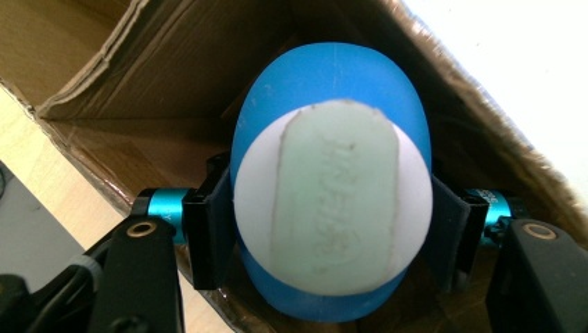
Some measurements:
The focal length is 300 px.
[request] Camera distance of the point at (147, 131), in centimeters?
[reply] About 13.4 cm from the camera.
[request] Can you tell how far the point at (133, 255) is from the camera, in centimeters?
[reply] Roughly 6.1 cm from the viewpoint.
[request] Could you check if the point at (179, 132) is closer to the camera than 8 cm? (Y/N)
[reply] N
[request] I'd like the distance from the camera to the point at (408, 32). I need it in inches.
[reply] About 3.0 in from the camera.
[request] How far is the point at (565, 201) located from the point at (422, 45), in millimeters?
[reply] About 49 mm, straight-line.
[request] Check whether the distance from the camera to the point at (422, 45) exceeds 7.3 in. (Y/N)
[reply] N
